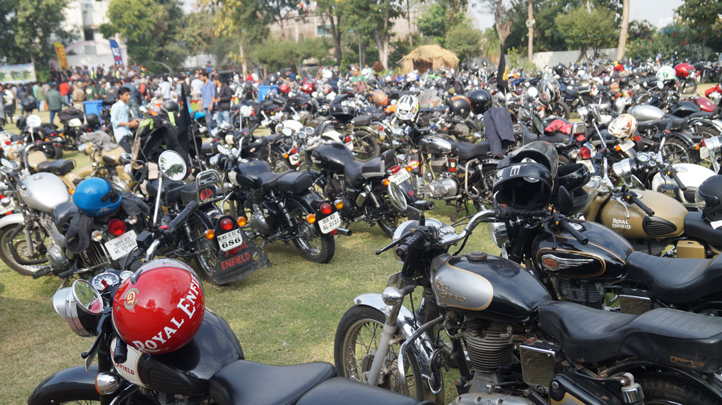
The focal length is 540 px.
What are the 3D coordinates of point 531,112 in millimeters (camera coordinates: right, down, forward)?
(3177, -1681, 10016)

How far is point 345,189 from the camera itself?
638 cm

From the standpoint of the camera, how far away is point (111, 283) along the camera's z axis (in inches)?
95.0

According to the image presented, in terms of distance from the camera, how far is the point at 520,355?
7.29 feet

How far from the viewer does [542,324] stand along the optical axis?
84.8 inches

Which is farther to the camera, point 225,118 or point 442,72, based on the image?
point 442,72

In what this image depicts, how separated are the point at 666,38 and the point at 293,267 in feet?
119

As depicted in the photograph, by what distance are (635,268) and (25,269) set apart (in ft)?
19.7

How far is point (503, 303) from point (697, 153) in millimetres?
6566

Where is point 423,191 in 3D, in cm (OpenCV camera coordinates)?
(78, -13, 680)

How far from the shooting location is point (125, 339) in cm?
202

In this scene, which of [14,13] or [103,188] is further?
[14,13]

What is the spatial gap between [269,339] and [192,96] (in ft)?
52.5

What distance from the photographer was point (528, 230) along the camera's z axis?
3.15 metres

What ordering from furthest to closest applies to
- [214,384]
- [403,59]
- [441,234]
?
[403,59], [441,234], [214,384]

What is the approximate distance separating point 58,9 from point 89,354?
59.5 meters

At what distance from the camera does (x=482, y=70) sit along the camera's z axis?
930 inches

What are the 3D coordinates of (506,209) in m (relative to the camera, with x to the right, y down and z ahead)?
(0.83, 0.04, 3.09)

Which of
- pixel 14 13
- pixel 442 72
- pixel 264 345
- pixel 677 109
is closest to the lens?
pixel 264 345

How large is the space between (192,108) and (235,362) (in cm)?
1692

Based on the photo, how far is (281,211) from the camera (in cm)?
574

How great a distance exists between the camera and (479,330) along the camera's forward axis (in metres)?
2.41

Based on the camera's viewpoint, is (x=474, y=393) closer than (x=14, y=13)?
Yes
